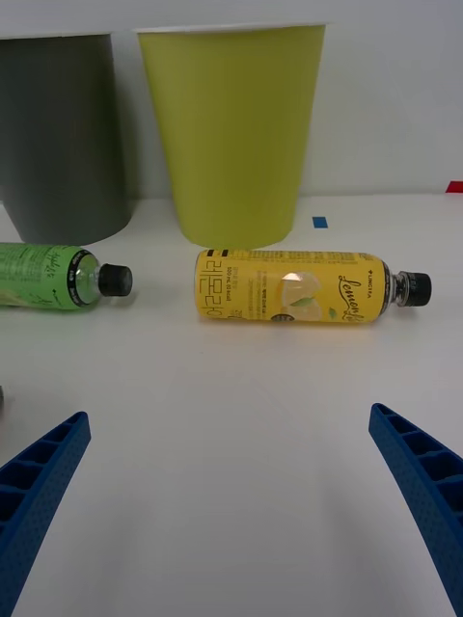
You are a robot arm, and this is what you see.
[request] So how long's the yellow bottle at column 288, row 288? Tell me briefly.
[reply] That's around 20.7 cm.
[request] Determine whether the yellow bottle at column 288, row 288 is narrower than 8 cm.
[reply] Yep
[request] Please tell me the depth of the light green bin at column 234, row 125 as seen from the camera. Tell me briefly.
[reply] It's 37.8 cm away.
